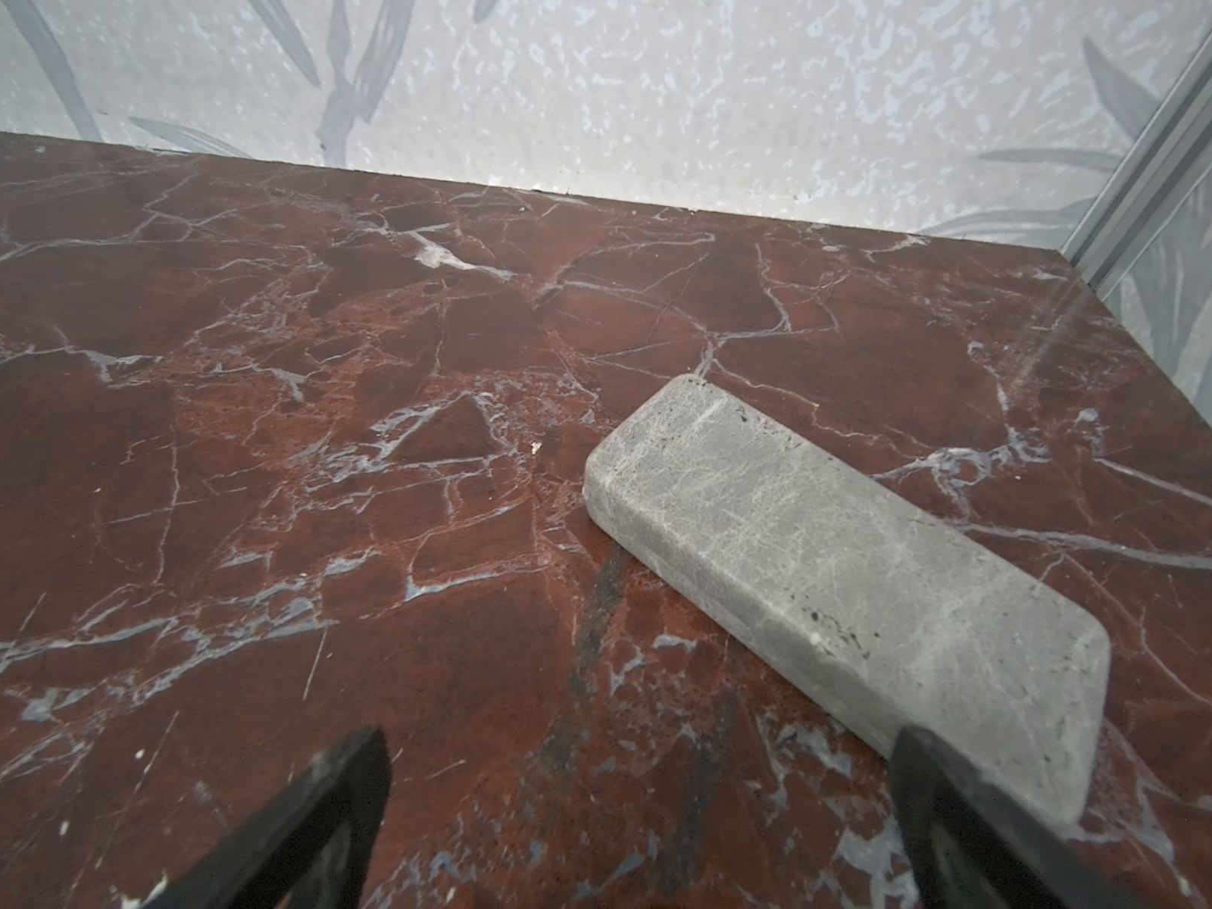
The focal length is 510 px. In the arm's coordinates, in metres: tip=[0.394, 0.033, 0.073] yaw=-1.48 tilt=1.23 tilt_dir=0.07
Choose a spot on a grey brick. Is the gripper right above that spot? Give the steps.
Grey brick: at (831, 566)
Where the gripper would land: (613, 827)
Offset right in the picture ≈ 0.064 m
Offset up in the picture ≈ 0.057 m
Picture right, in the arm's axes = (cos(yaw), sin(yaw)) = (cos(-1.48), sin(-1.48)) = (0.091, -0.996)
Picture up, in the arm's axes = (-sin(yaw), cos(yaw)) = (0.996, 0.091)
Move = offset right × picture right + offset up × picture up = 0.064 × (0.091, -0.996) + 0.057 × (0.996, 0.091) = (0.063, -0.059) m
Goal = tip + move = (0.394, 0.033) + (0.063, -0.059) = (0.457, -0.026) m
Distance to move = √(0.063² + (-0.059)²) = 0.086 m
Lined up (within 0.02 m)? 0.086 ≥ 0.02, so no
